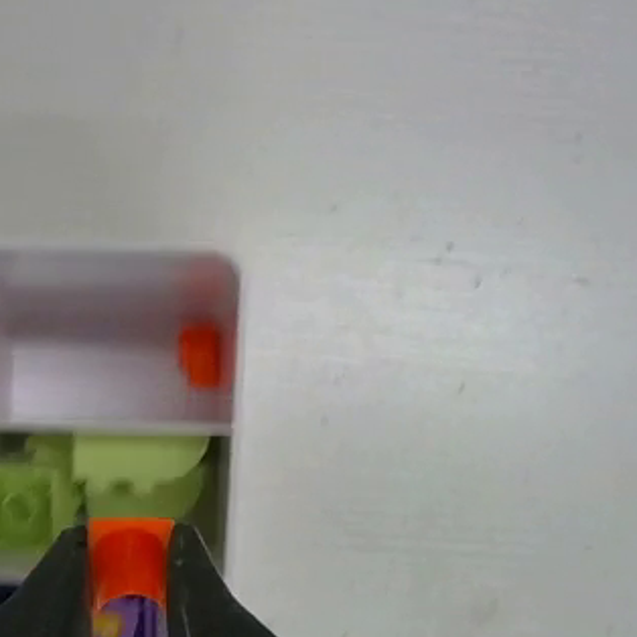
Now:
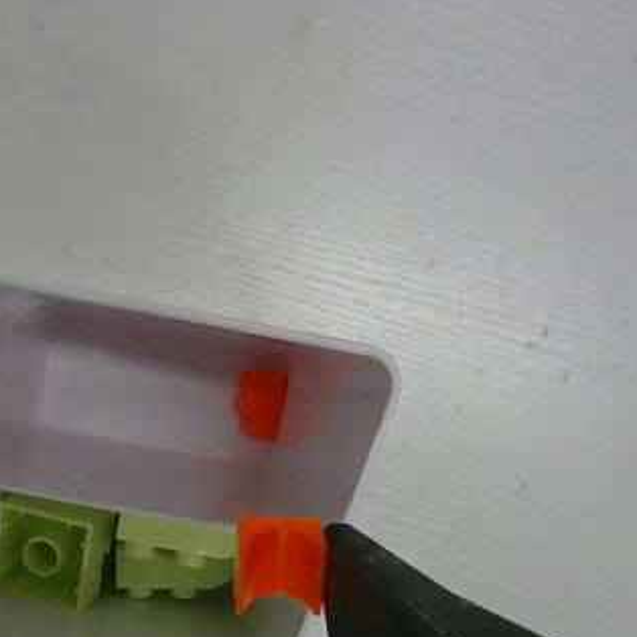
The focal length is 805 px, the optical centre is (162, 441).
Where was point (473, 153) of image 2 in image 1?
[348, 105]
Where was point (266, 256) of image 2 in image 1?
[185, 230]
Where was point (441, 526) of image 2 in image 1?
[391, 439]
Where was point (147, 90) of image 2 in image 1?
[57, 112]
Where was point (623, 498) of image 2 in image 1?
[557, 383]
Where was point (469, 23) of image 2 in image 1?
out of view
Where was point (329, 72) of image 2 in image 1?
[208, 64]
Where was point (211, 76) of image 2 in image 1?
[109, 89]
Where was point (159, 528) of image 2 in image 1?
[111, 460]
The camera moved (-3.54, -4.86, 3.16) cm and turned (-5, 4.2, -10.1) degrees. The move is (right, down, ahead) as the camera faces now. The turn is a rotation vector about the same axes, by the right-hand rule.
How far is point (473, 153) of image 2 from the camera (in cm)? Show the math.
Match in image 1: (348, 105)
Lens distortion: small
Without the rotation = (348, 105) rotated by (5, -4.2, 10.1) degrees = (356, 60)
Shift in x = 356 - 473 = -117 px
Pixels from centre = 356 - 162 = 194 px
Depth = (focal length * move right - pixels from centre * move ahead) / shift = (805 * (-3.54) - 194 * 3.16) / (-117) = (-2849.7 - 613.04) / (-117) = -3462.74 / (-117) = 29.6 cm
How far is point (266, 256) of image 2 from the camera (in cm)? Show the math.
Match in image 1: (185, 230)
Lens distortion: small
Without the rotation = (185, 230) rotated by (5, -4.2, 10.1) degrees = (170, 156)
Shift in y = 156 - 256 = -100 px
Pixels from centre = 156 - 441 = -285 px
Depth = (focal length * move down - pixels from centre * move ahead) / shift = (805 * (-4.86) - (-285) * 3.16) / (-100) = (-3912.3 - (-900.6)) / (-100) = -3011.7 / (-100) = 30.1 cm
